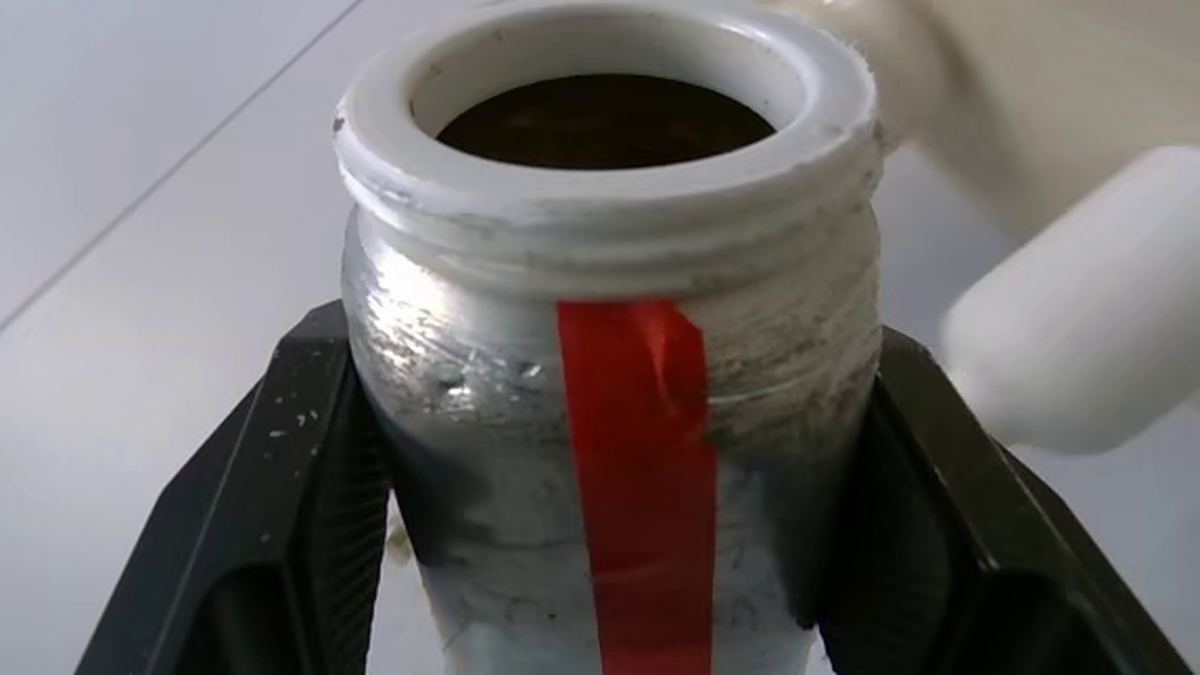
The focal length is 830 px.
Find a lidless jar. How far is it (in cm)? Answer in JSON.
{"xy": [609, 375], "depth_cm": 5.7}
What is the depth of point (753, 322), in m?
0.057
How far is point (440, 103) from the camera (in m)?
0.070
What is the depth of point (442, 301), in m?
0.060
